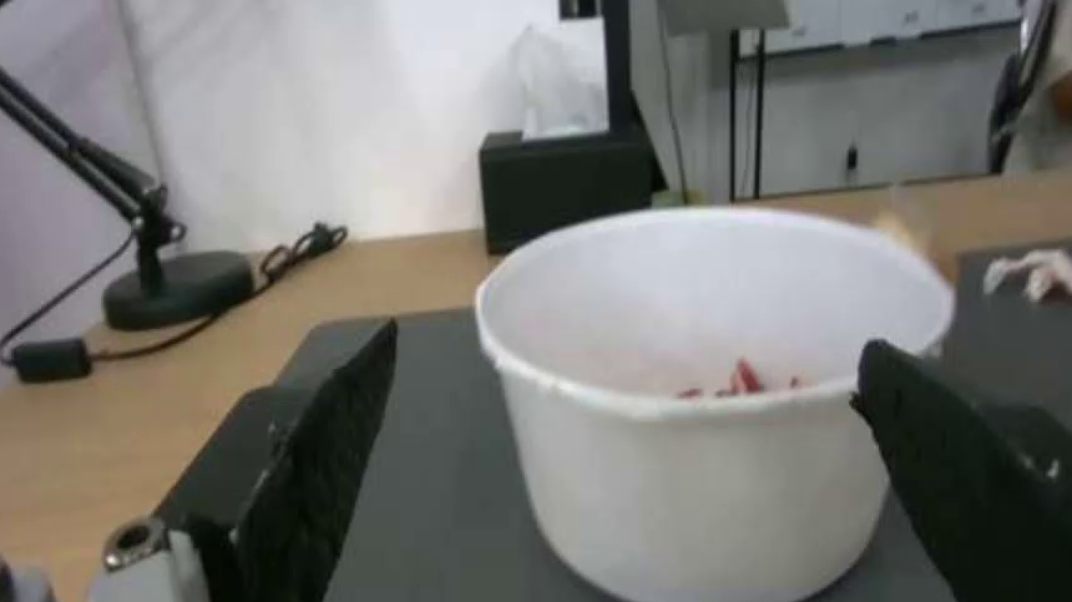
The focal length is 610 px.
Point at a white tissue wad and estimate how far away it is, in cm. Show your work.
Position in the image: (561, 57)
Endpoints: (521, 82), (606, 74)
Span in the image = sqrt((606 - 521)^2 + (82 - 74)^2) = 85 px
Real span ≈ 10.2 cm
Depth = focal length * real span / span in the image = 610 * 10.2 / 85 = 73.2 cm
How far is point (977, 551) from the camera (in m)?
0.09
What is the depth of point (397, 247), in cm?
78.4
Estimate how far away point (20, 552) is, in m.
0.34
